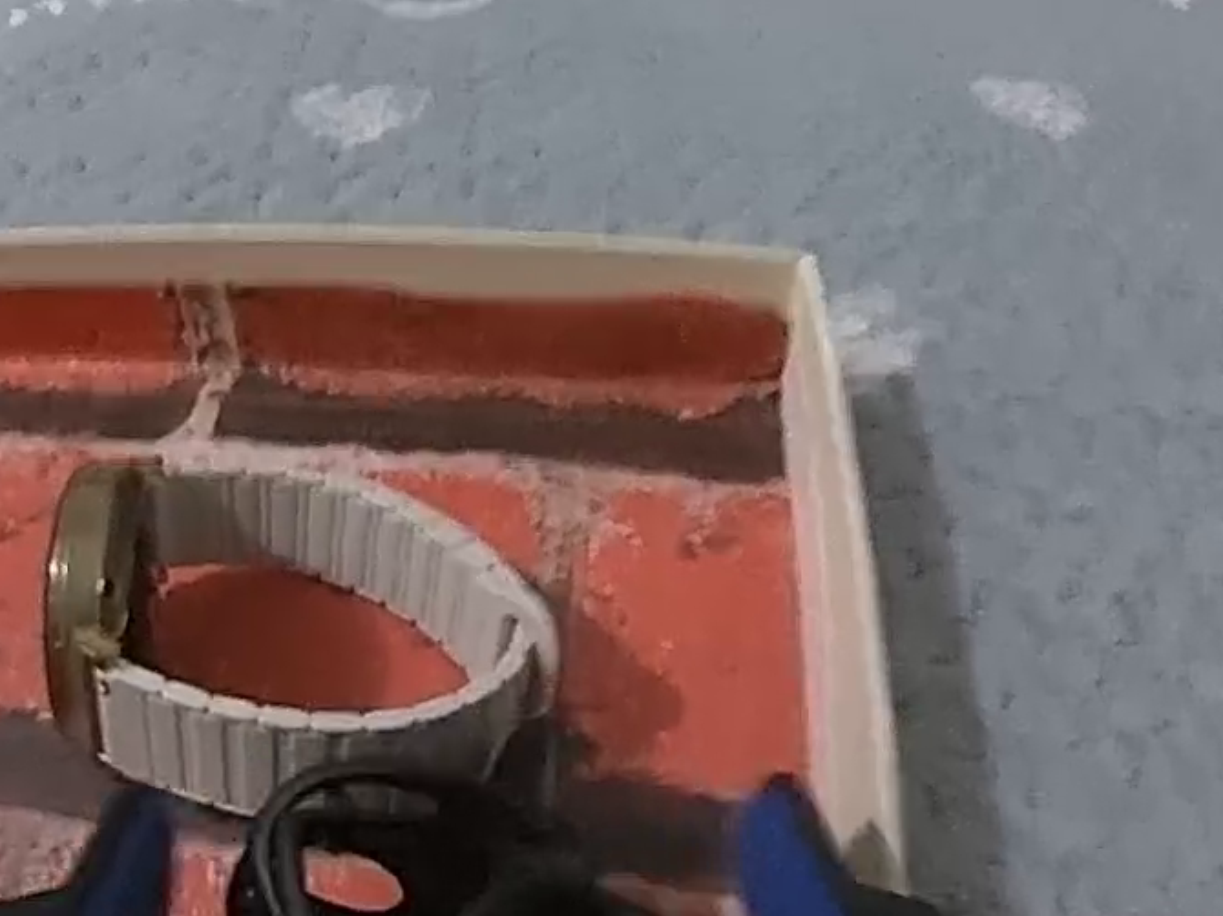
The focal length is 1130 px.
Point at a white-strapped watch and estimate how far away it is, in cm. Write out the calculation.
Location: (128, 522)
Edge pixels: (47, 635), (556, 646)
Size in pixels = sqrt((556 - 47)**2 + (646 - 635)**2) = 509 px
Physical size ~ 7.0 cm
Depth = focal length * physical size / size in pixels = 1130 * 7.0 / 509 = 15.5 cm
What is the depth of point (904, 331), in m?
0.230
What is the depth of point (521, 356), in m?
0.219
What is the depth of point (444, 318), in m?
0.217
